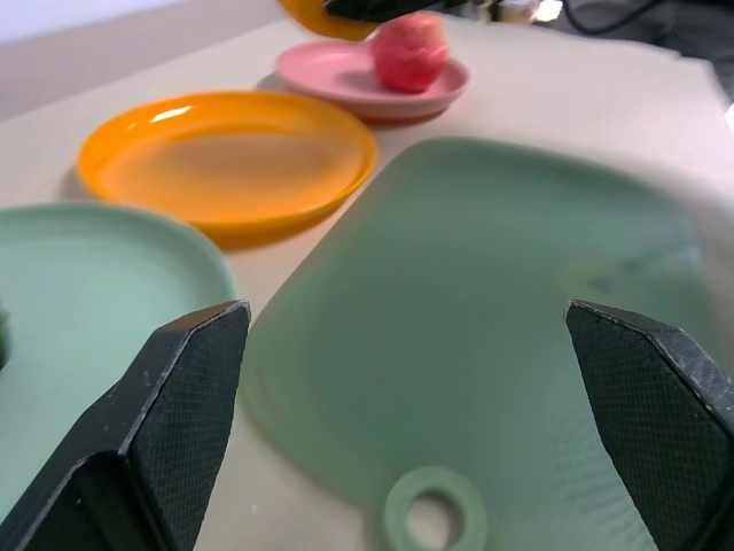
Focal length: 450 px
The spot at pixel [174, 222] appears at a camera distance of 23 cm.
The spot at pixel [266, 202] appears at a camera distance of 29 cm.
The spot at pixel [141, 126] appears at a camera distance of 34 cm.
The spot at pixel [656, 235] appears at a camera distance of 28 cm.
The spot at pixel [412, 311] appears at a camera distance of 22 cm.
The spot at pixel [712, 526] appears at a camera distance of 6 cm.
